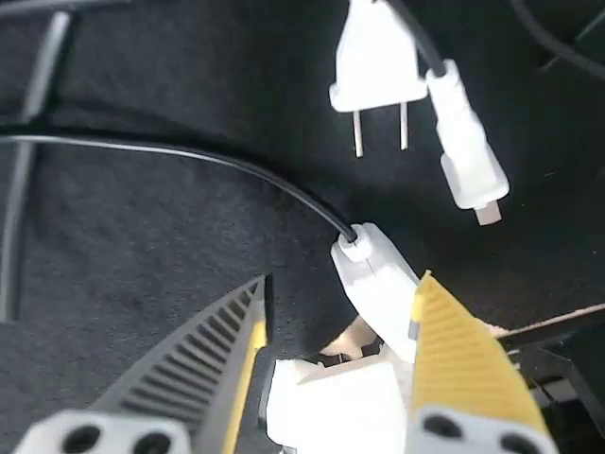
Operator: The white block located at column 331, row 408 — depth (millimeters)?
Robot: 178 mm
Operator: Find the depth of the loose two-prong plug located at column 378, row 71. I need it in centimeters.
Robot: 10.8 cm
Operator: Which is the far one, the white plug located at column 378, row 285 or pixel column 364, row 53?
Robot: the white plug located at column 378, row 285
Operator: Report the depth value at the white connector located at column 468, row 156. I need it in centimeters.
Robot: 12.1 cm
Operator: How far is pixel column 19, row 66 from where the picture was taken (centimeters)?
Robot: 11.2 cm
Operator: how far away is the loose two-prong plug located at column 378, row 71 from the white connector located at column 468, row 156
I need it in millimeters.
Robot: 37 mm
